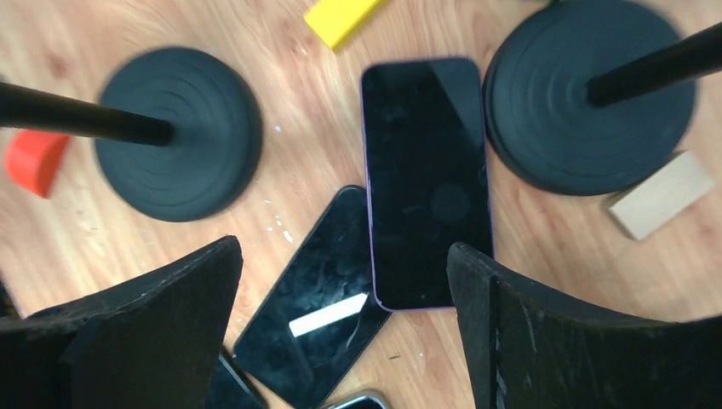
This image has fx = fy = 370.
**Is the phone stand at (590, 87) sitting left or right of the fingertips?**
Right.

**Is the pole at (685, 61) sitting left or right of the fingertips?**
Right.

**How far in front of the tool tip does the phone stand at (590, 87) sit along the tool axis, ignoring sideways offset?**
88 millimeters.

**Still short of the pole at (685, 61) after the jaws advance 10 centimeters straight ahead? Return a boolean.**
False

